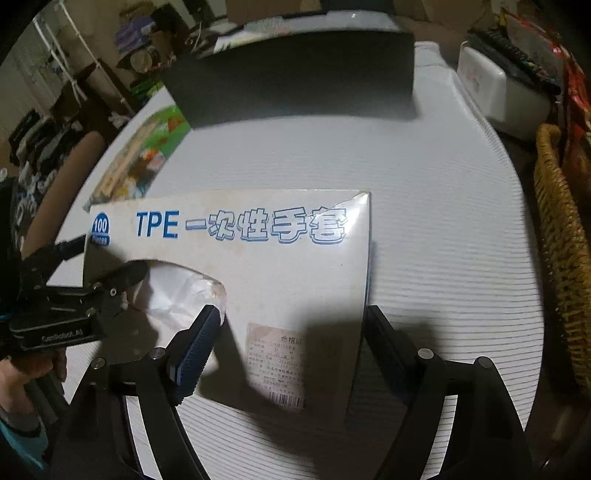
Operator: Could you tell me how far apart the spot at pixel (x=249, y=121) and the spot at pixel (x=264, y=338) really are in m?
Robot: 0.29 meters.
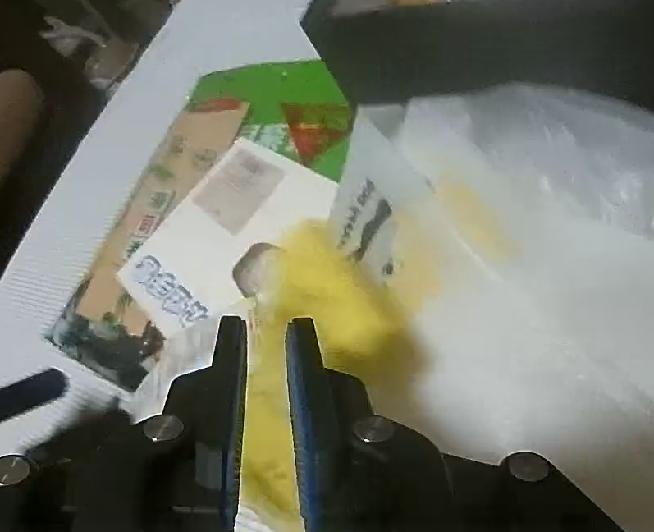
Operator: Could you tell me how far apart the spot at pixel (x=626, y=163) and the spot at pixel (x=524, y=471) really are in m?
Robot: 0.15 meters.
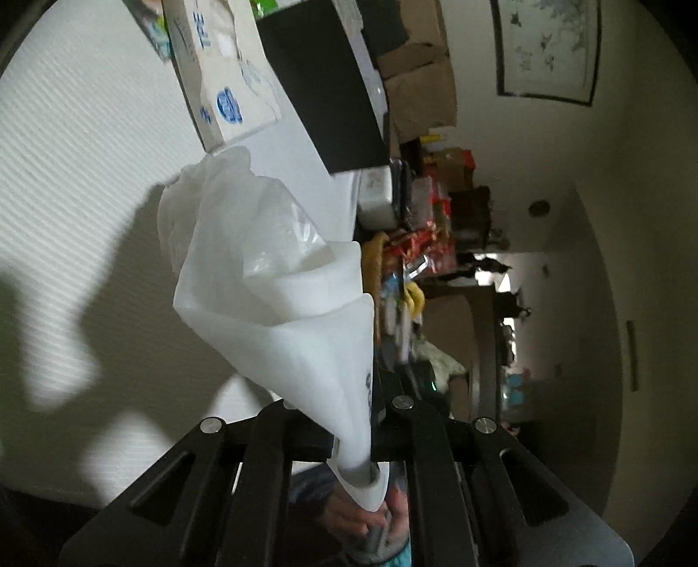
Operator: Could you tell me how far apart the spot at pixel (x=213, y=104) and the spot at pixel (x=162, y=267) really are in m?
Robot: 0.14 meters.
